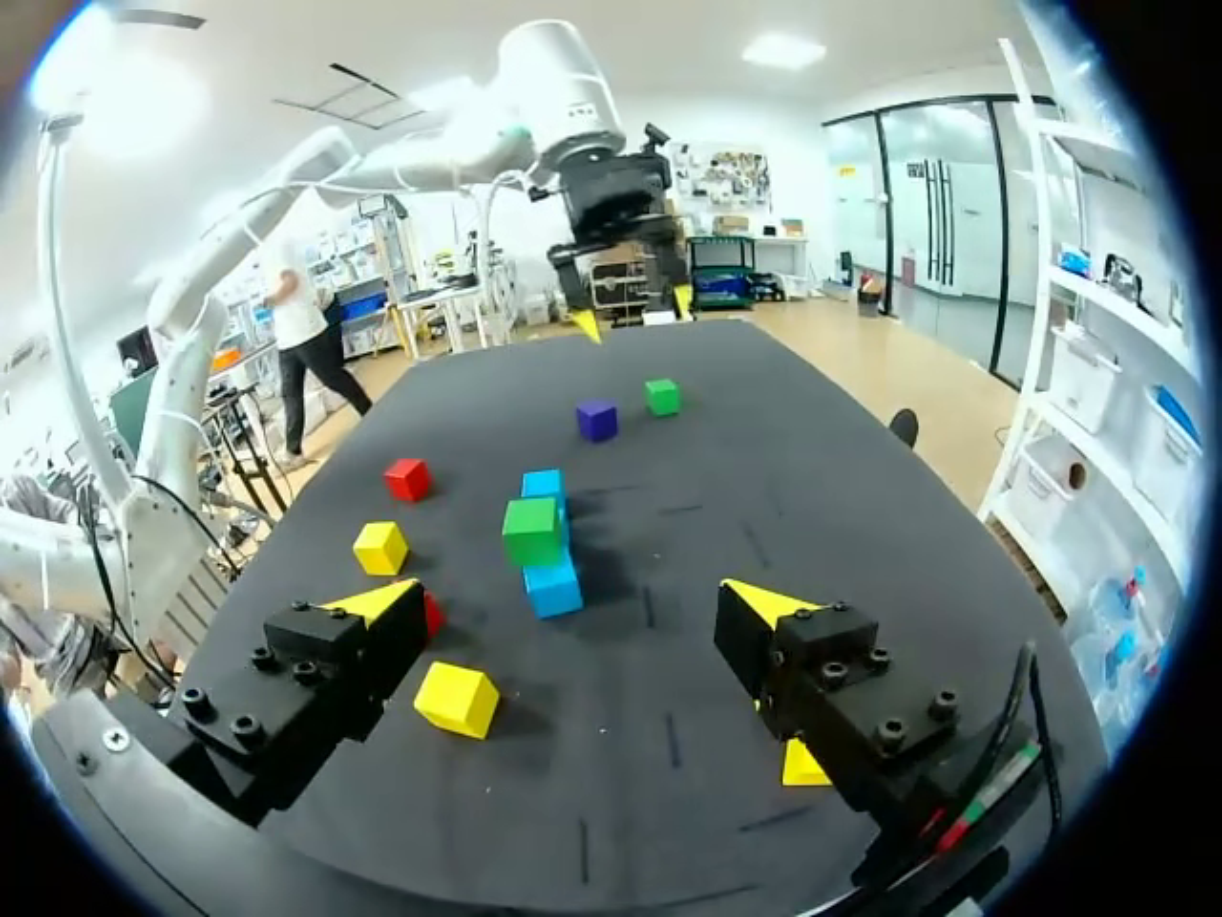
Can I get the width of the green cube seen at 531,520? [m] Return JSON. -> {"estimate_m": 0.032}
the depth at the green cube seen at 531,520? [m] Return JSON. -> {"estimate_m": 0.229}
